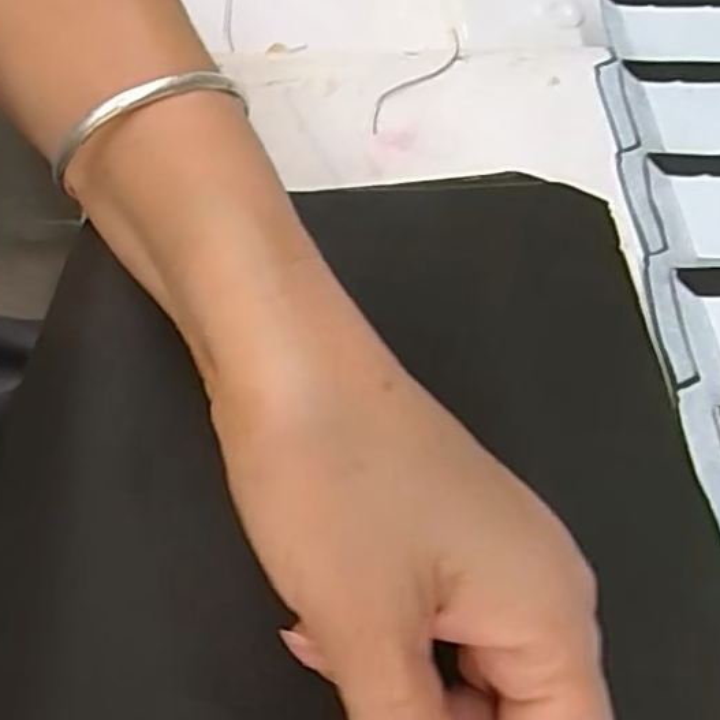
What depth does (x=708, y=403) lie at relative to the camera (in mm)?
264

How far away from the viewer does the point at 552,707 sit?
17.2 cm

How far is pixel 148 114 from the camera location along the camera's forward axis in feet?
0.652

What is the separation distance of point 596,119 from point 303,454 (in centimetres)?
20.1

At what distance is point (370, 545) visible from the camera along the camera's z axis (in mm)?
164

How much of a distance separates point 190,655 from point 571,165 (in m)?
0.206

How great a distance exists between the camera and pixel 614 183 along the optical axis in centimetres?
29.2

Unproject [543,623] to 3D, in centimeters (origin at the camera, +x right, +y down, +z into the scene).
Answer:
(3.4, 5.1, 16.8)

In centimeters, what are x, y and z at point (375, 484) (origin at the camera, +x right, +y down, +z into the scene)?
(0.2, 2.4, 16.3)

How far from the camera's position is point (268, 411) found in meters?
0.166

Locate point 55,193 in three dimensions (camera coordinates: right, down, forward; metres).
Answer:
(-0.257, -0.141, 0.620)

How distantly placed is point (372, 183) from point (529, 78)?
0.271 feet

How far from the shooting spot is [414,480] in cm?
16.4

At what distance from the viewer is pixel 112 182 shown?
0.687ft

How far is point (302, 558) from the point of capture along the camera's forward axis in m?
0.168

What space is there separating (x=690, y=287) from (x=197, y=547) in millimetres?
179

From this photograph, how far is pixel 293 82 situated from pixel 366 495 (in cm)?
18.3
